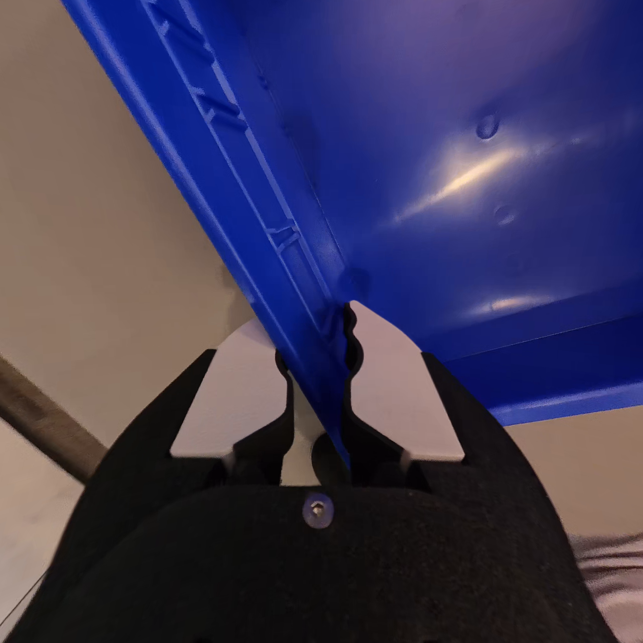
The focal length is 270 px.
[request] If I'm looking through this camera, how far away is point column 626, row 0? Tell me briefly.
[reply] The depth is 10.9 cm.
[request] does point column 191, row 37 exceed 4 cm in distance from the camera
[reply] yes
[request] Can you tell how far point column 15, row 594 is from the camera? Tell me briefly.
[reply] Estimated at 153.1 cm.
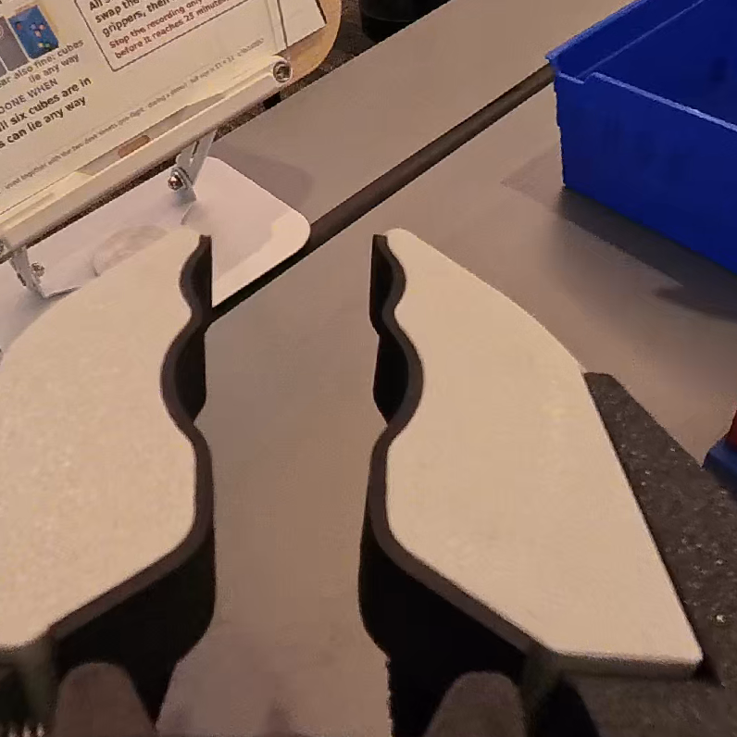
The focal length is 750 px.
[request] If I'm looking through this camera, how far away is point column 262, row 723? Tell me briefly.
[reply] The depth is 33.7 cm.
[request] does point column 227, row 465 exceed 27 cm in distance from the camera
[reply] yes
[request] Can you tell how far point column 636, row 384 is from the camera? Tell me briefly.
[reply] Estimated at 42.5 cm.
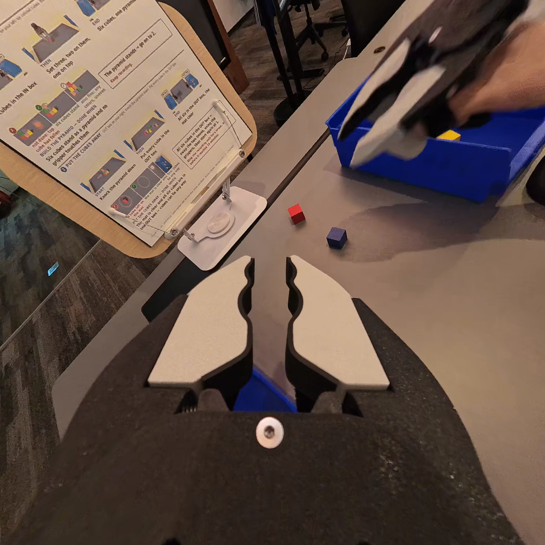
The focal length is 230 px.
[request] If I'm looking through this camera, how far away is point column 1, row 440? Tell me briefly.
[reply] The depth is 159.2 cm.
[request] does point column 10, row 340 exceed 170 cm in distance from the camera
[reply] yes
[request] Can you tell how far point column 448, row 308 is from the camera? Tell me briefly.
[reply] Estimated at 30.7 cm.
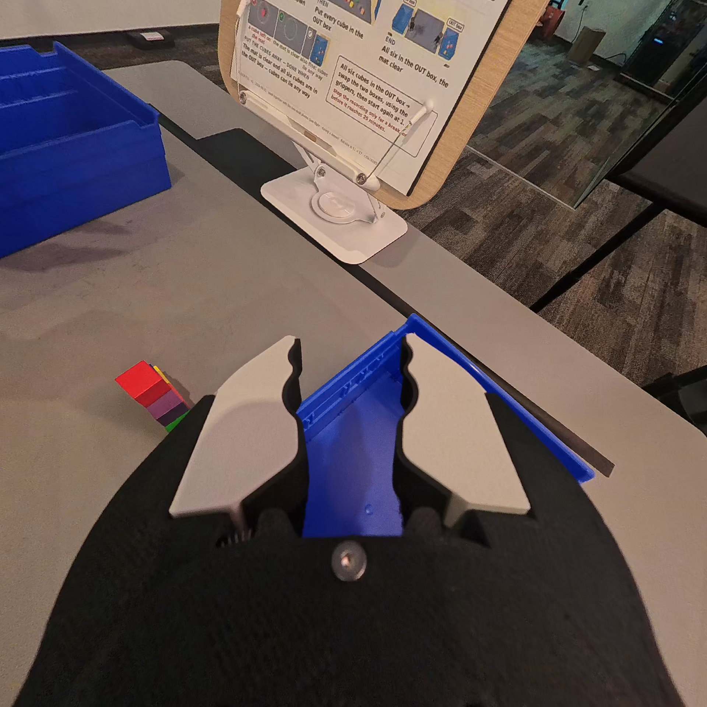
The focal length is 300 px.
[request] If I'm looking through this camera, how far away is point column 388, row 129? Tell me briefly.
[reply] The depth is 31.3 cm.
[request] does point column 91, row 483 exceed 40 cm in distance from the camera
[reply] no
[request] Can you tell how far point column 32, row 125 is from the camera? Tell me briefly.
[reply] Estimated at 43.6 cm.
